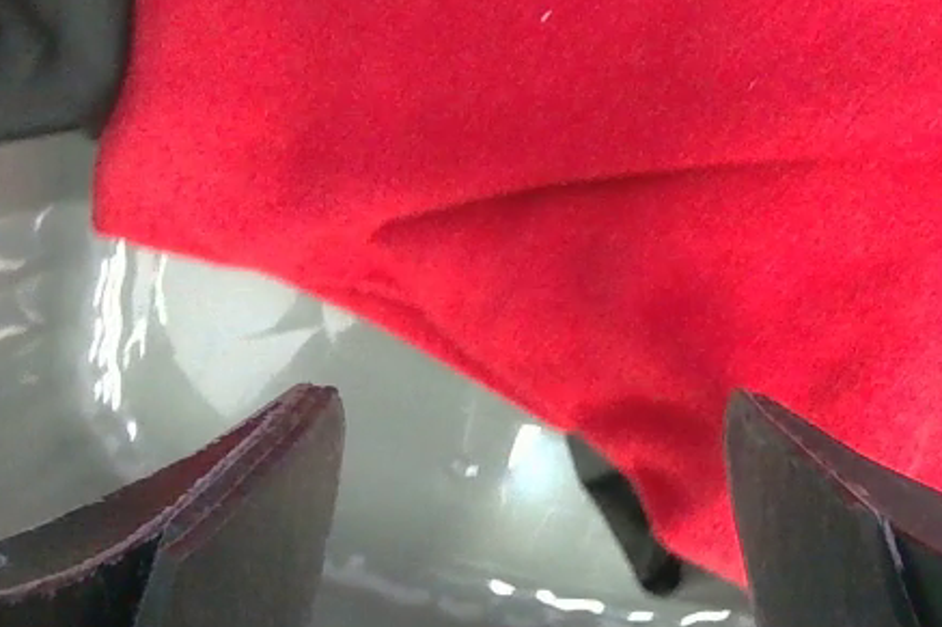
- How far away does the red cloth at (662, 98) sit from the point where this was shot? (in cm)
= 15.4
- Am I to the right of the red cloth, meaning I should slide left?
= no
